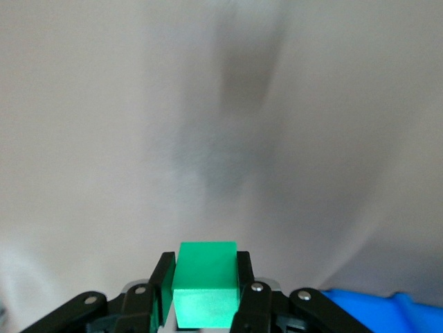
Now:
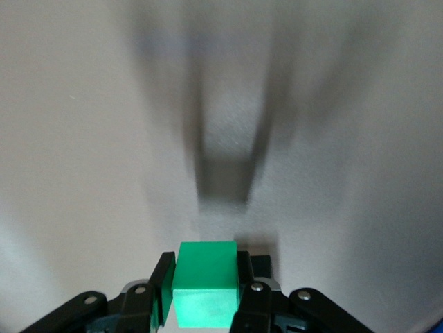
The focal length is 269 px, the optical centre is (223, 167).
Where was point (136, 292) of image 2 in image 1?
on the gripper
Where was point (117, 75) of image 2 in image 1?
[133, 238]
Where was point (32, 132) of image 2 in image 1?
[82, 252]
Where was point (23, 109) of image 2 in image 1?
[81, 244]
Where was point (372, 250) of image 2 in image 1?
hidden
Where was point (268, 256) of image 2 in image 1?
hidden
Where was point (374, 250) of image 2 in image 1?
hidden
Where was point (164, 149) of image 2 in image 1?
[150, 263]
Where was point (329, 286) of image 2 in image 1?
hidden
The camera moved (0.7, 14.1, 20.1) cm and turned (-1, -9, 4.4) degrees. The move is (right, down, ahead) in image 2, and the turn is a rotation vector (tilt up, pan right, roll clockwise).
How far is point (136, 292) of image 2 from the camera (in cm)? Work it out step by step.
Same point in image 1: it moves with the camera, so can't triangulate
Depth by eye ≈ 11.4 cm
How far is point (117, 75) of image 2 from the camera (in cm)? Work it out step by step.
Same point in image 1: (133, 238)
Lens distortion: small
With the camera's turn undone = (133, 238) rotated by (1, 9, -4.4) degrees = (183, 235)
Disparity in y = 235 - 75 = 160 px
Pixels from centre = 235 - 167 = 68 px
Depth = (focal length * move down - pixels from centre * move ahead) / disparity = (269 * 14.1 - 68 * 20.1) / 160 = (3792.9 - 1366.8) / 160 = 2426.1 / 160 = 15.2 cm
